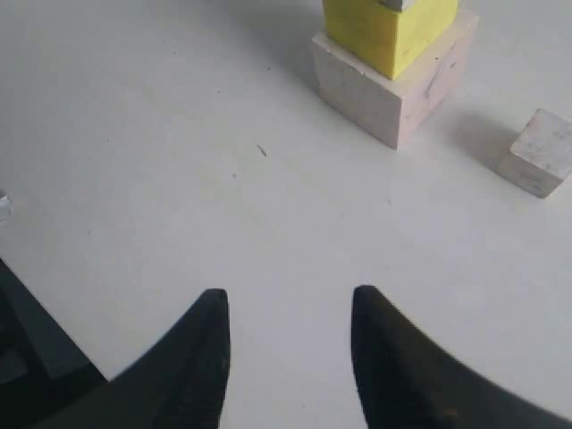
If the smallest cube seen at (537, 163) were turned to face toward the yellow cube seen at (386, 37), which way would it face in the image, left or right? left
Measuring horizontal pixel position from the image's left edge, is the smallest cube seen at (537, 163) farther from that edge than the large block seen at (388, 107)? yes
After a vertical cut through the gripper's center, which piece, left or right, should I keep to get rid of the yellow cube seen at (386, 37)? left
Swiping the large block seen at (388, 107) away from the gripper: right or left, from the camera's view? right
